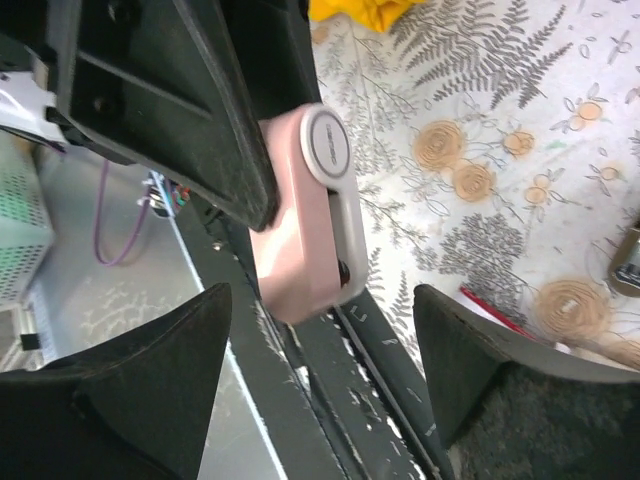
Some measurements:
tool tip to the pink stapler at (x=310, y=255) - 3.7 cm
